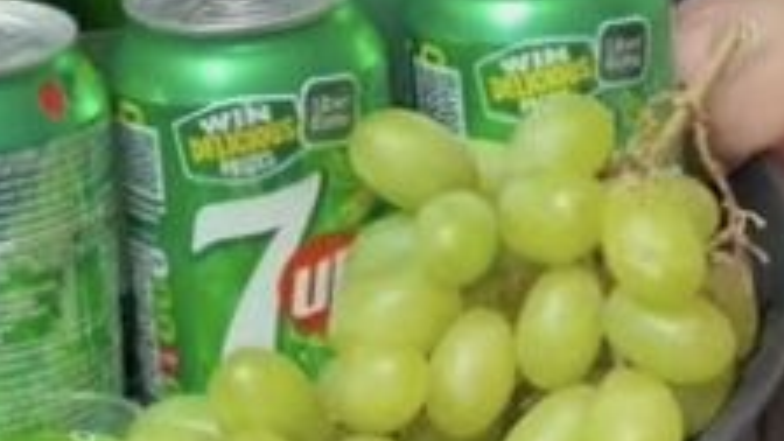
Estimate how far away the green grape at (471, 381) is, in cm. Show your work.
Endpoints: (472, 308), (472, 439)
Physical span ≈ 3.2 cm
Span in pixels = 439 − 308 = 131 px
Focal length ≈ 2580 px
Distance from the camera = focal length × physical span / span in pixels = 2580 × 3.2 / 131 = 63.0 cm
